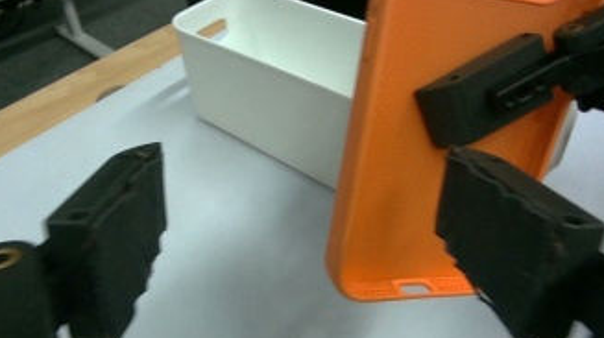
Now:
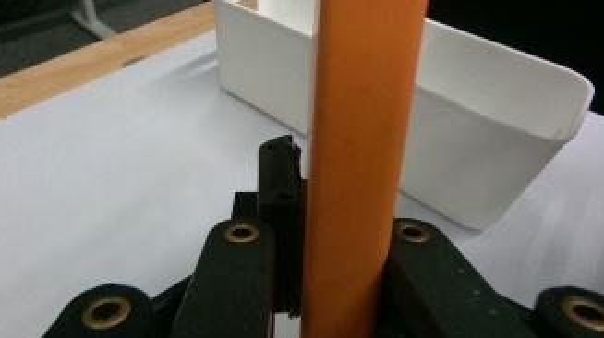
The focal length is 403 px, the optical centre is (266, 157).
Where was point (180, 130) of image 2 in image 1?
hidden
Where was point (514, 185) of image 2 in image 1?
hidden
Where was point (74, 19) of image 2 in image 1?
[60, 33]
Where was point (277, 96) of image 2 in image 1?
[252, 125]
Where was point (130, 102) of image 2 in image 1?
[103, 141]
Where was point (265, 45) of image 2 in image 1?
[232, 76]
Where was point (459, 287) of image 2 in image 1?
on the gripper
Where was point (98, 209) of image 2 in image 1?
hidden
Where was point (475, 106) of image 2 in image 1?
hidden
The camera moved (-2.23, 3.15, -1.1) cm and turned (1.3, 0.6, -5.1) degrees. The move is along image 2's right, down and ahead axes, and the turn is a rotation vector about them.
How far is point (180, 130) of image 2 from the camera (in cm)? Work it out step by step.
Match in image 1: hidden, so can't triangulate
Depth by eye ≈ 34.2 cm
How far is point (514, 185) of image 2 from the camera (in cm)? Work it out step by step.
Match in image 1: hidden, so can't triangulate
Depth by eye ≈ 24.3 cm
